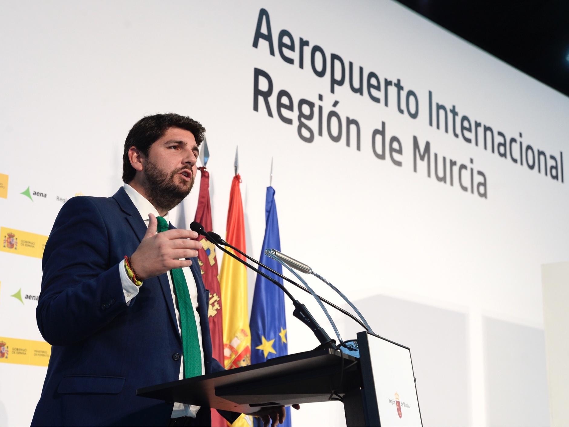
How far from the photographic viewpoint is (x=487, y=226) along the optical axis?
19.3 ft

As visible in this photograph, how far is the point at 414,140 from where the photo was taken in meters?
5.41

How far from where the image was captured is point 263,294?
155 inches

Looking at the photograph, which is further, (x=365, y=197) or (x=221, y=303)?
(x=365, y=197)

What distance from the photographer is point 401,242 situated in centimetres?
508

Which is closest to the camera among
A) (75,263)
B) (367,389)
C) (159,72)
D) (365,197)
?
(367,389)

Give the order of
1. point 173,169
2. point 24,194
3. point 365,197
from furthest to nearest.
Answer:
point 365,197
point 24,194
point 173,169

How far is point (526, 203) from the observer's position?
249 inches

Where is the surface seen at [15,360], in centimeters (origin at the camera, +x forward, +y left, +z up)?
(299, 121, -66)

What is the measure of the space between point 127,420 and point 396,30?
448cm

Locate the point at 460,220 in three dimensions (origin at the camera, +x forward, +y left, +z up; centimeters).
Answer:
(564, -149, -6)

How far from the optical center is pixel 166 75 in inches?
154

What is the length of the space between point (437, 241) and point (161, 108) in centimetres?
263

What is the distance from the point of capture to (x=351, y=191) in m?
4.82

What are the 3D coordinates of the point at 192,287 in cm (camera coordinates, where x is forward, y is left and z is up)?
(226, 31, -25)

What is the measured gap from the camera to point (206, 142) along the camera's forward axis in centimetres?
401

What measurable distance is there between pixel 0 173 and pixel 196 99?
52.2 inches

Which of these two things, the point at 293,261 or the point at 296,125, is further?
the point at 296,125

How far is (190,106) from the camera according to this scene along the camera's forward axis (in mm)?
3992

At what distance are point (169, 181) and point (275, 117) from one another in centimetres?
215

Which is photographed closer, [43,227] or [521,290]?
[43,227]

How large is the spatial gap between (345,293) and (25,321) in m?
2.19

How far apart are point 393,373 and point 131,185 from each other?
48.7 inches
